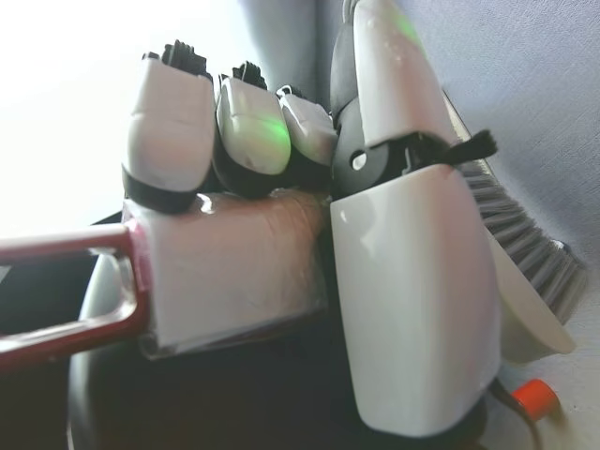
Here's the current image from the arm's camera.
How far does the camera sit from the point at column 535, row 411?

25.4 cm

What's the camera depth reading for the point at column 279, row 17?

31.5 cm

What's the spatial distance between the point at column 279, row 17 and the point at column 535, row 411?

46.5 cm

